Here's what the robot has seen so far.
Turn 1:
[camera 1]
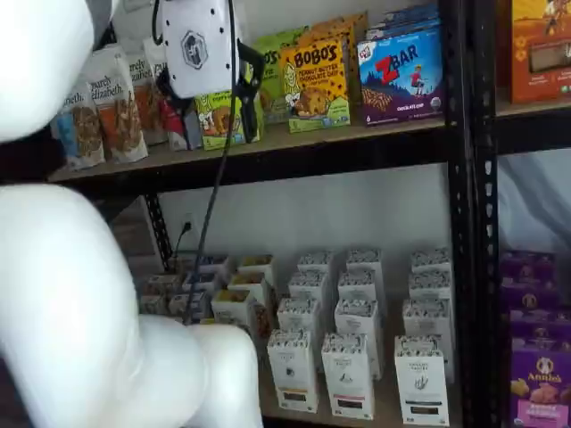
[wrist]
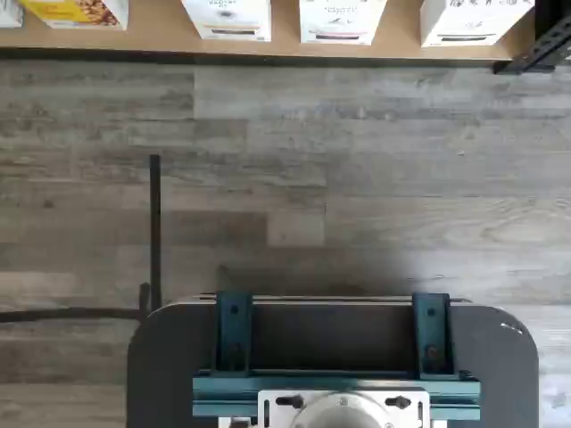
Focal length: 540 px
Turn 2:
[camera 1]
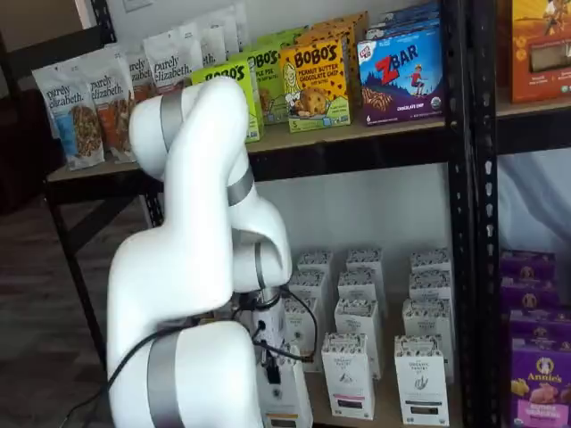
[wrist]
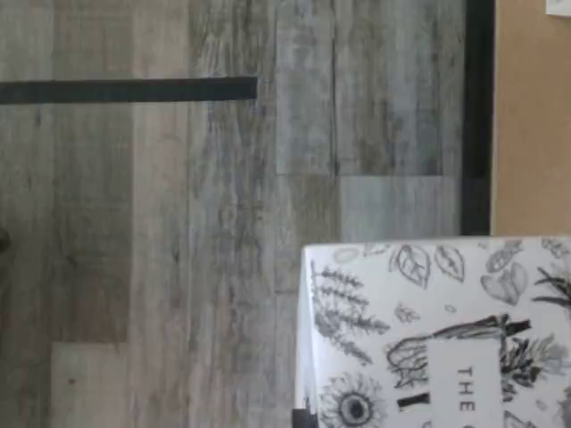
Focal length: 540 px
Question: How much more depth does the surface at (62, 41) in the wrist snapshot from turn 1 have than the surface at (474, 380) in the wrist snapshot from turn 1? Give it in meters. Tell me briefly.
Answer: The surface at (62, 41) in the wrist snapshot from turn 1 sits 0.329 m further back.

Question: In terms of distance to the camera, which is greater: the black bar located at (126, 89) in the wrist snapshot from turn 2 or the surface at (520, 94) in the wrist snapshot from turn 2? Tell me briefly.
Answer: The black bar located at (126, 89) in the wrist snapshot from turn 2 sits farther back.

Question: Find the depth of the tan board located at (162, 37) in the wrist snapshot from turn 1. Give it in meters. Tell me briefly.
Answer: Somewhere near 0.926 m.

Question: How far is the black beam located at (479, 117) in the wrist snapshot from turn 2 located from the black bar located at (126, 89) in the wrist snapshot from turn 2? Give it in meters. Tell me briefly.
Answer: It's about 0.288 m.

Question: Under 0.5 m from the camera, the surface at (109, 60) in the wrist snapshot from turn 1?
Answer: no

